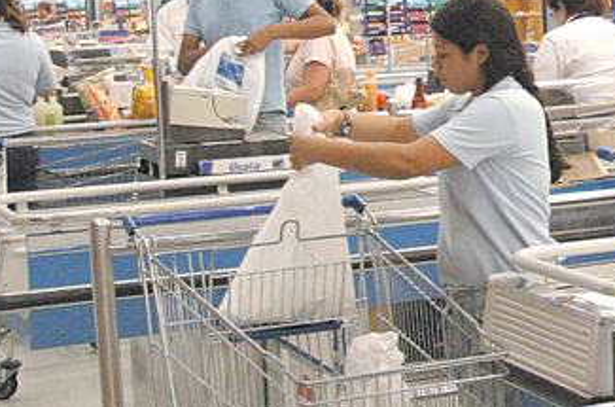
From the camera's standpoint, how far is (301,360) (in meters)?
2.93

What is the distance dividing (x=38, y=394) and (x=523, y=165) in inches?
113

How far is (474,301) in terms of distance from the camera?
295cm

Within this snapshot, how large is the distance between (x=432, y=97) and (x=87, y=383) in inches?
85.8

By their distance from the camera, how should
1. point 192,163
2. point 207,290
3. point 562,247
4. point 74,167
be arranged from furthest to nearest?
point 74,167 → point 192,163 → point 207,290 → point 562,247

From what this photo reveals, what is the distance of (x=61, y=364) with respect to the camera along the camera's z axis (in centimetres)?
565

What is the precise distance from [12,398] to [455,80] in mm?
2868

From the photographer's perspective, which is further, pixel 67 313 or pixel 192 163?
pixel 192 163

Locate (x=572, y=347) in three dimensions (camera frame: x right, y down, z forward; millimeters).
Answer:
(458, 249, 2259)

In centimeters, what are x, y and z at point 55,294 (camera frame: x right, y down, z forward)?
(-67, 24, 341)

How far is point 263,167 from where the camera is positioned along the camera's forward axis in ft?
14.8

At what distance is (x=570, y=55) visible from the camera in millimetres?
5808

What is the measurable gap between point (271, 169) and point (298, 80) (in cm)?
158

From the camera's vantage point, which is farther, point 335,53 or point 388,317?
point 335,53

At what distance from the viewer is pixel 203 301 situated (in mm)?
2498

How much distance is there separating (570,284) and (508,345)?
0.16 meters

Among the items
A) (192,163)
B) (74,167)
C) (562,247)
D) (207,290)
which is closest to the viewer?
(562,247)

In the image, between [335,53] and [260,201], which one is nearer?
[260,201]

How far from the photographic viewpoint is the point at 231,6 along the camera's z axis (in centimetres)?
503

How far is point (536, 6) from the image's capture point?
36.3ft

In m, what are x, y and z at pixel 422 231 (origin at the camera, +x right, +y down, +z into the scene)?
(0.34, 0.08, 3.82)

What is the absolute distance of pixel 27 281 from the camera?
338 cm

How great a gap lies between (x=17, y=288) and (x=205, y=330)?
0.82m
